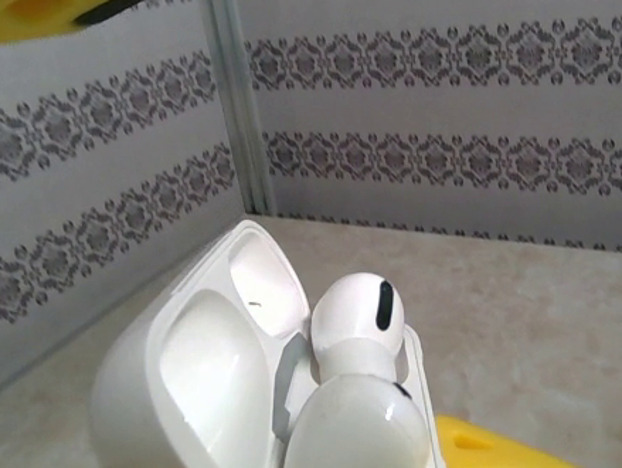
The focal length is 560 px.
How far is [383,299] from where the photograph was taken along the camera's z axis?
87 mm

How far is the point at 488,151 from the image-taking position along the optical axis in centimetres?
68.9

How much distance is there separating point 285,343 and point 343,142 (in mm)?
724

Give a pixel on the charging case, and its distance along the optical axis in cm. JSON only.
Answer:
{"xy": [190, 421], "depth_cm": 6.0}

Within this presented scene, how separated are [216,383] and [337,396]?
0.015 m

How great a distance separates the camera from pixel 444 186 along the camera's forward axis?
2.437 ft

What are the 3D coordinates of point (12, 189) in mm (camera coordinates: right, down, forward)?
(-300, -45, 580)

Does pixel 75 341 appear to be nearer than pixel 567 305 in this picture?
No

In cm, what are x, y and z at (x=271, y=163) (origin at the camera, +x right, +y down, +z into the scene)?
(-6.0, -10.9, 87.6)

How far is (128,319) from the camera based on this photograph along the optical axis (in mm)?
632

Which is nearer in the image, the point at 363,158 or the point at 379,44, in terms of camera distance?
the point at 379,44

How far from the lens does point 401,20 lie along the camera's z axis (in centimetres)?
67.3

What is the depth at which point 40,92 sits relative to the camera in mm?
596

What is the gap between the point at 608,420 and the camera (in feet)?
1.287

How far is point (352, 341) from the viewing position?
3.24 inches

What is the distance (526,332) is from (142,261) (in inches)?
18.86

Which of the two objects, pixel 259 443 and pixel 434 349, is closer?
pixel 259 443
